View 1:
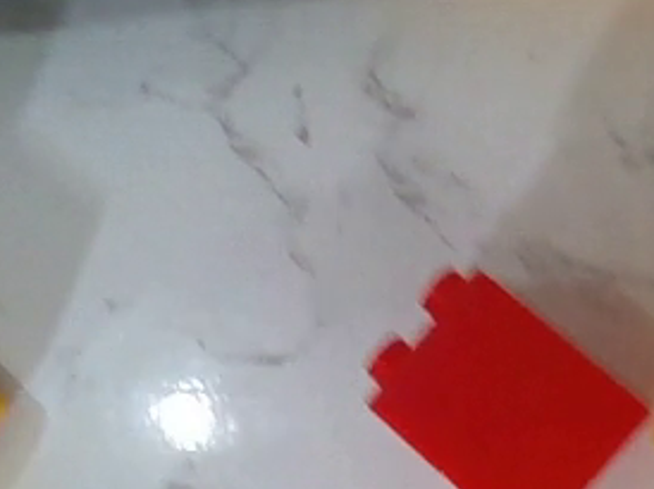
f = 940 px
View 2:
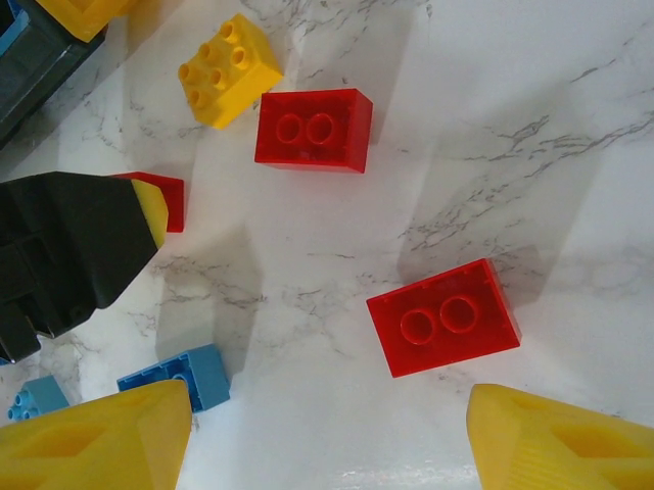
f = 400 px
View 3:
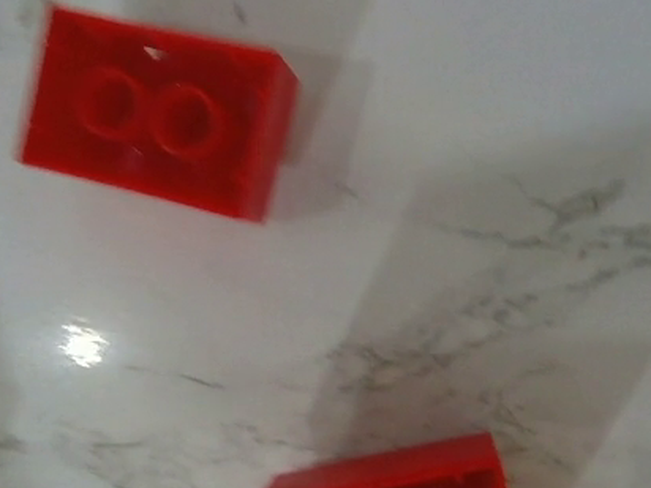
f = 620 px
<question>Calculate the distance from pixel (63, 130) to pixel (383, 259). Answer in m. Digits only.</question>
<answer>0.070</answer>
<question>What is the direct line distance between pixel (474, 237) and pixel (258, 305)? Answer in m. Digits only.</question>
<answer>0.049</answer>
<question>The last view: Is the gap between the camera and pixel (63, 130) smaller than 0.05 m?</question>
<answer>no</answer>
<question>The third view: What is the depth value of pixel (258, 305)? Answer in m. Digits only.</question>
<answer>0.139</answer>
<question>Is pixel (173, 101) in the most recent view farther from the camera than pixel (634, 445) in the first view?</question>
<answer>no</answer>
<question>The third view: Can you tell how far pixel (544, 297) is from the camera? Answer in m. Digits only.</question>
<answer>0.128</answer>
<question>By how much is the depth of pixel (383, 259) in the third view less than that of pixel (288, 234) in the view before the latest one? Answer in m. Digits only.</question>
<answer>0.070</answer>
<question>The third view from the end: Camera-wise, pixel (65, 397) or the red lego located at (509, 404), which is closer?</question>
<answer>red lego located at (509, 404)</answer>
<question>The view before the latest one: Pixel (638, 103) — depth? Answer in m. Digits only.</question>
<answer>0.137</answer>
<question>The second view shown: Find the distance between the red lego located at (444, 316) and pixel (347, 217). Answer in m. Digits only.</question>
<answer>0.067</answer>
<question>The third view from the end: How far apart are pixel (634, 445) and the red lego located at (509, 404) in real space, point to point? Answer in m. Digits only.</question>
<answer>0.037</answer>
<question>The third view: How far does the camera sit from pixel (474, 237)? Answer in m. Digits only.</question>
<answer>0.131</answer>
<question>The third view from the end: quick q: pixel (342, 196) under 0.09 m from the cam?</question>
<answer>no</answer>
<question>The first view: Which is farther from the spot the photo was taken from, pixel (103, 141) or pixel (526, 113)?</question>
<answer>pixel (103, 141)</answer>
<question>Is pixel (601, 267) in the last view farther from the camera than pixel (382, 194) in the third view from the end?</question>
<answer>no</answer>
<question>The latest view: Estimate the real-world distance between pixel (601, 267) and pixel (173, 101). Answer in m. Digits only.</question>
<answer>0.091</answer>
